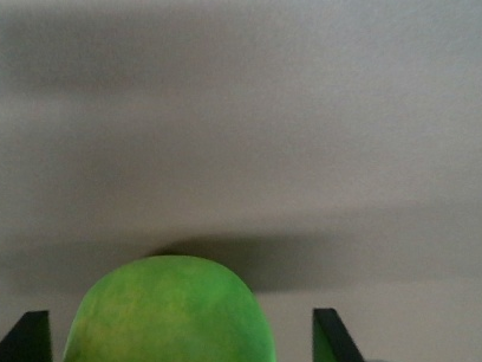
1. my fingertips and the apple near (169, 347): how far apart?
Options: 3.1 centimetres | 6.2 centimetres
3.1 centimetres
